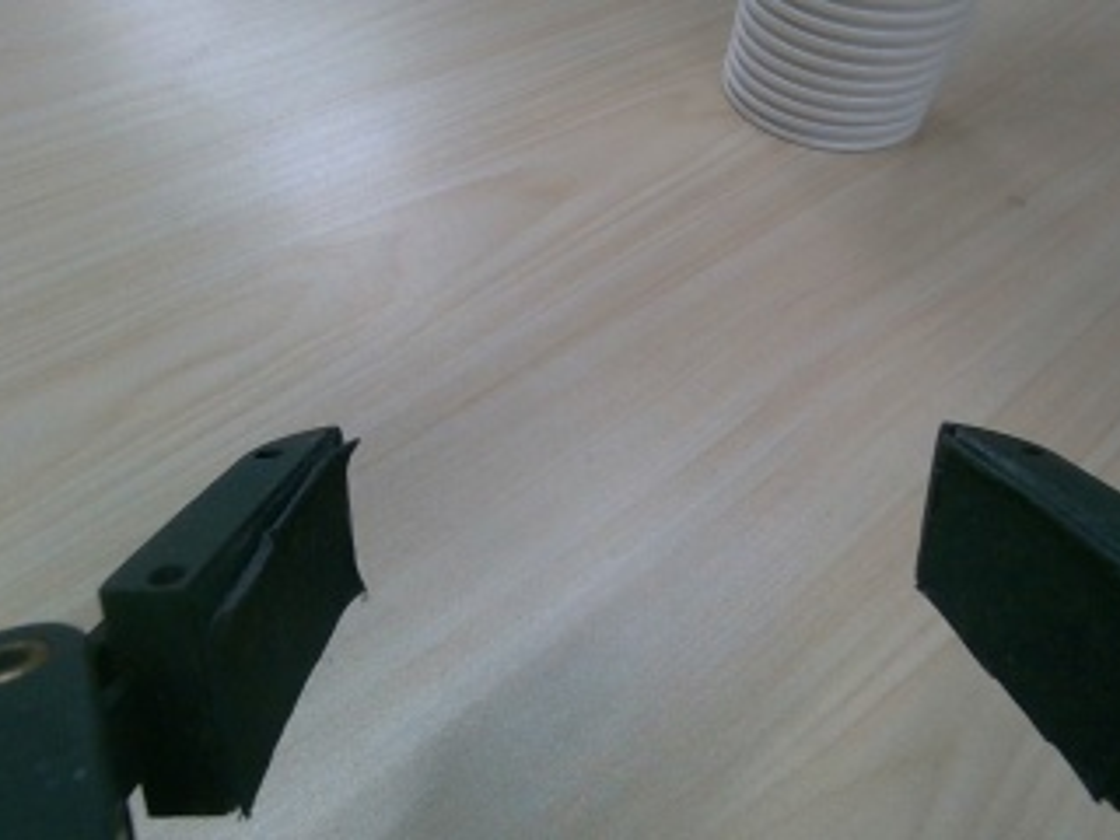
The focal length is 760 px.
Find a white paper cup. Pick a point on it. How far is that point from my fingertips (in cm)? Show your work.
Where the fingertips would meet: pixel (628, 470), depth ≈ 11.4 cm
White paper cup: pixel (834, 64), depth ≈ 23.4 cm
Forward = object depth - fingertip depth = 23.4 - 11.4 = 12.0 cm
Right of the fingertips ≈ 7.4 cm
Down from the fingertips ≈ -11.8 cm
Total distance = √(forward² + right² + down²) = √(12.0² + 7.4² + (-11.8)²) = 18.4 cm
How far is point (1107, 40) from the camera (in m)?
0.316
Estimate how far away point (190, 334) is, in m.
0.197
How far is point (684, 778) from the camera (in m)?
0.140
